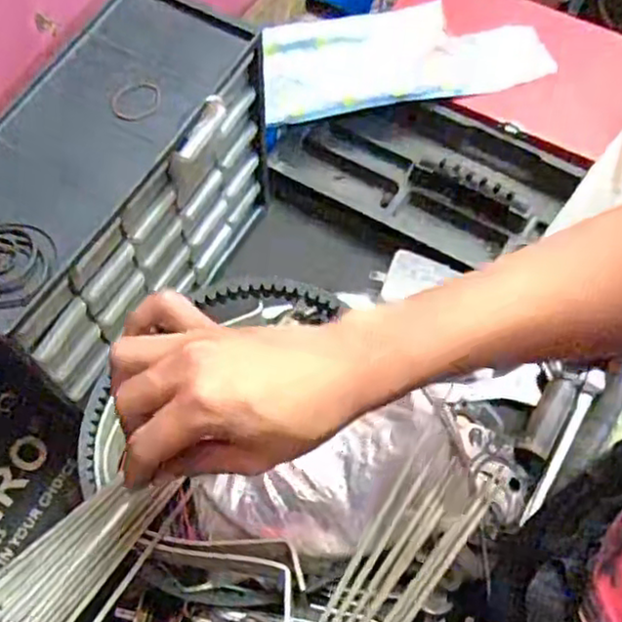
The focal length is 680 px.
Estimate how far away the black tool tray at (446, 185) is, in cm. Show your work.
Endpoints: (289, 128), (545, 231)
True size: about 28.1 cm
Apparent size = sqrt((545 - 289)^2 + (231 - 128)^2) = 276 px
Distance from the camera = focal length * true size / apparent size = 680 * 28.1 / 276 = 69.2 cm
